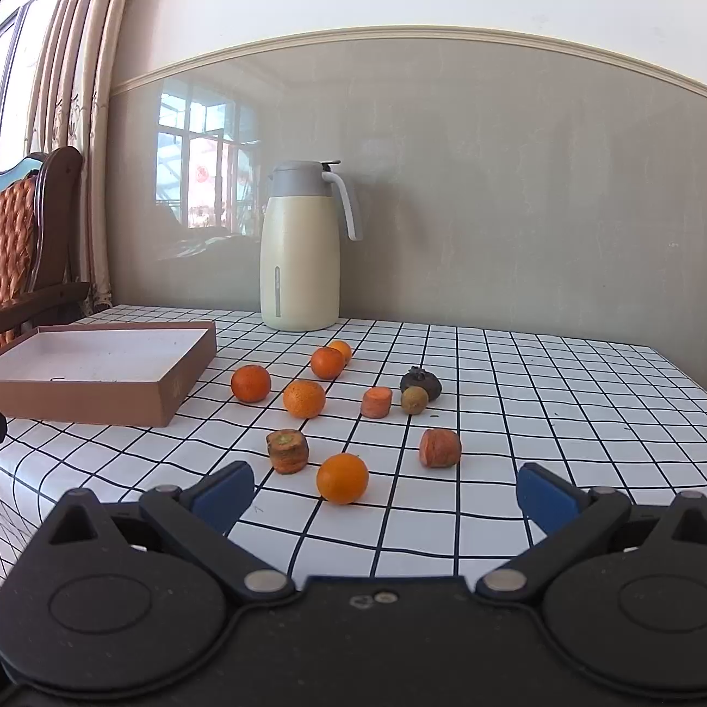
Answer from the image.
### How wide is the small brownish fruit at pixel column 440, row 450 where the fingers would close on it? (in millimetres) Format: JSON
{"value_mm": 33}

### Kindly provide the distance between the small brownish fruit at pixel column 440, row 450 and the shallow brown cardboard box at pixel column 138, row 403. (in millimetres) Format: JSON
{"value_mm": 278}

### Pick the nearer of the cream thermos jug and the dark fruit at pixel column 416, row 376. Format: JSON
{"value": "dark fruit"}

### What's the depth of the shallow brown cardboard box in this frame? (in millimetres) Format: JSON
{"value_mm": 332}

